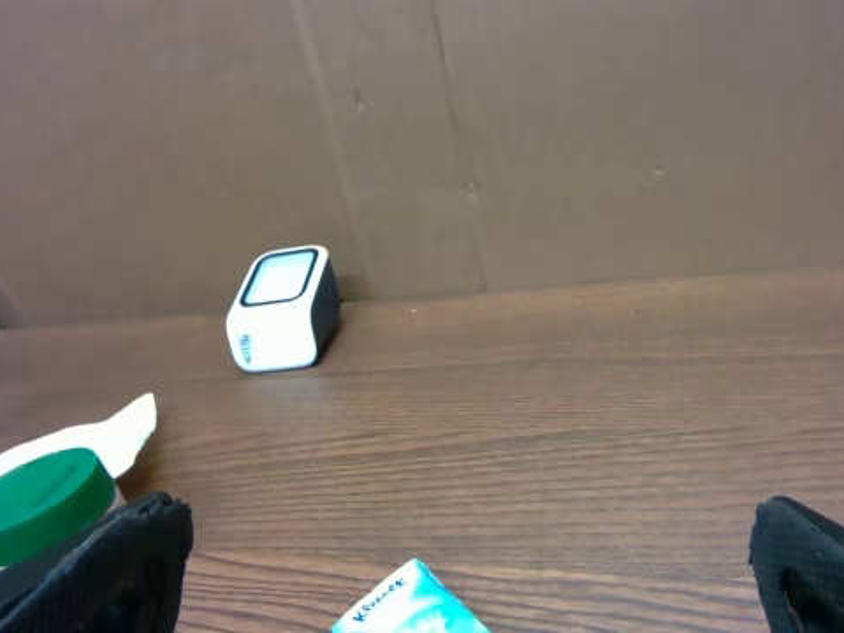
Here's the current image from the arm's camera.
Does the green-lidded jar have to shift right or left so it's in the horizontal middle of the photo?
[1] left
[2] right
2
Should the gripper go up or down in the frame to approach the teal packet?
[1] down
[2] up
1
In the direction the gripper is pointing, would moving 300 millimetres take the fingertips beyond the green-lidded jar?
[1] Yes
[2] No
1
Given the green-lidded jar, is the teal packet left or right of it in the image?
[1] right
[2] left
1
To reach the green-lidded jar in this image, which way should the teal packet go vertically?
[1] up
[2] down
1
